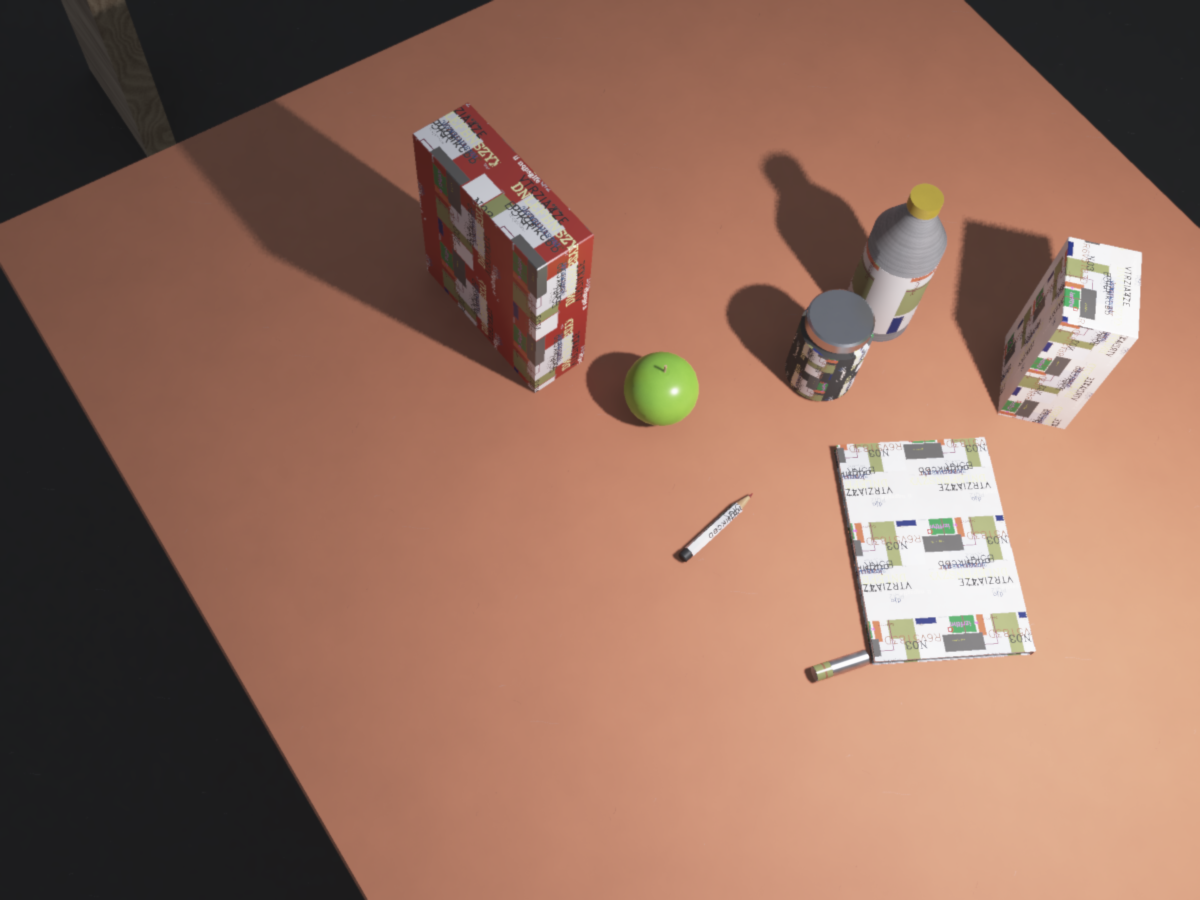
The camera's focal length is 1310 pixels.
the pencil seen at 713,529 camera distance (centimeters) = 119.9
the box seen at 1071,332–the bottle seen at 901,260 distance (centimeters) = 16.1
the pencil seen at 713,529 / the jar seen at 830,345 distance (centimeters) = 19.7
